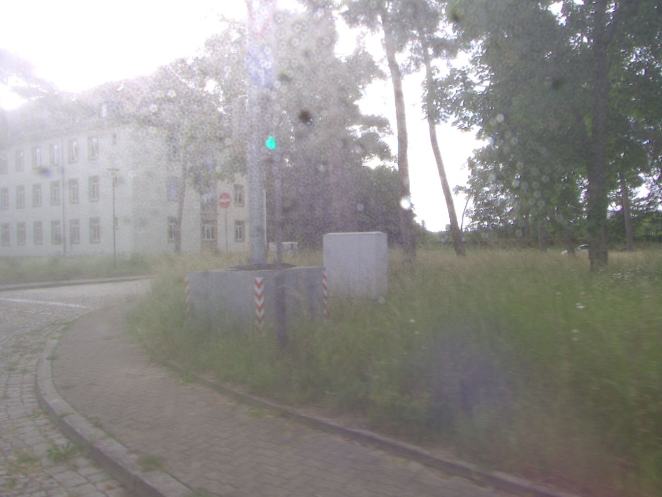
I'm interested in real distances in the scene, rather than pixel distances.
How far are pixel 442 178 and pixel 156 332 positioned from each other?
26623 millimetres

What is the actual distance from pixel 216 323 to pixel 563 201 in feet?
47.6

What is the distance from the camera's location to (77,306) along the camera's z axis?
49.8ft

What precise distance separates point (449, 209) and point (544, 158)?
15.8 metres

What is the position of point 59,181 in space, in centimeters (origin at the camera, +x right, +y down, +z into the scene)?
(-2533, -598, 5068)

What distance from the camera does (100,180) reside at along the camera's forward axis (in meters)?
47.1

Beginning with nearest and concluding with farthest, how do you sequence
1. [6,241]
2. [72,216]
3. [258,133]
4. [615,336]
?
[615,336], [258,133], [72,216], [6,241]

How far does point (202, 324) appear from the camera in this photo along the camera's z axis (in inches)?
269

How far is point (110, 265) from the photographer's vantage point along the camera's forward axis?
2896 centimetres

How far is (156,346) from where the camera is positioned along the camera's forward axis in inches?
297

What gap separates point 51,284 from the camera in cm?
2361

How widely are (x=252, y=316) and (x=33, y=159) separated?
180 ft

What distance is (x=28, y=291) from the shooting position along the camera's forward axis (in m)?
20.0

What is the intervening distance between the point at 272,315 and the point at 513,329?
3337 mm

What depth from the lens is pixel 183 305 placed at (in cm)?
720

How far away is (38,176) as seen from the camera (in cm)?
5257

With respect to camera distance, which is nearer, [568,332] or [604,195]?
[568,332]

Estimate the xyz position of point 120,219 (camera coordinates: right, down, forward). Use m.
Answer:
(-17.78, -2.36, 45.63)

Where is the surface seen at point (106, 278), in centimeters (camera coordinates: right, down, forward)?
(-1126, 143, 2709)

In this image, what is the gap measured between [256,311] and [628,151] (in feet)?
49.1

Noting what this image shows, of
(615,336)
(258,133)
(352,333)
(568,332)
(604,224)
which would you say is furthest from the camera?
(604,224)

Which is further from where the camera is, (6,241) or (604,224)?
(6,241)

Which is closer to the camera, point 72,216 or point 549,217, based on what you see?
point 549,217
